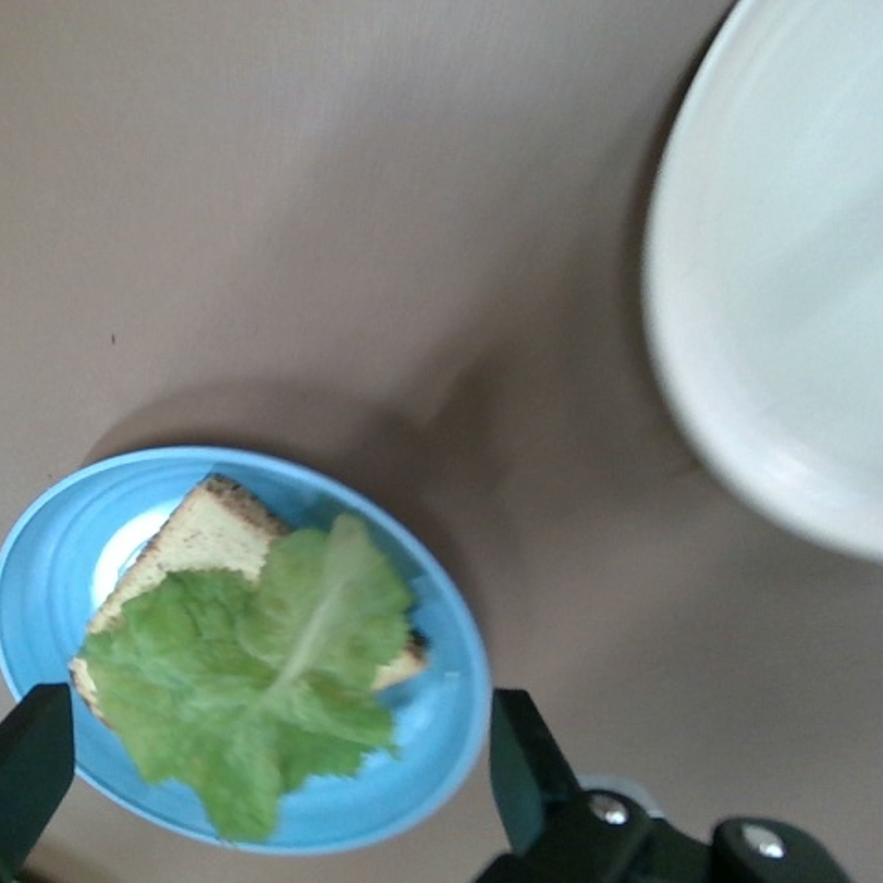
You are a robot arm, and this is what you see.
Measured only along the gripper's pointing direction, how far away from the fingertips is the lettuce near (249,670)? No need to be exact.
Around 4 in forward.
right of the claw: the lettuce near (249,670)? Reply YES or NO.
NO
